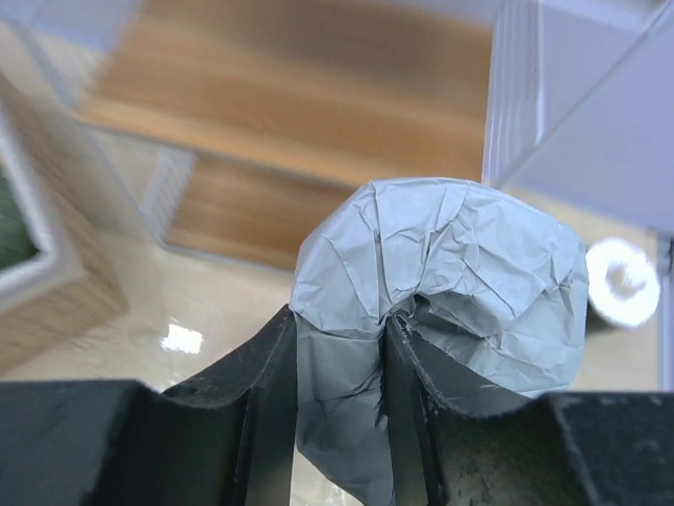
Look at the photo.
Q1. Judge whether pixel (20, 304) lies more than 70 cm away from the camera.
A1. no

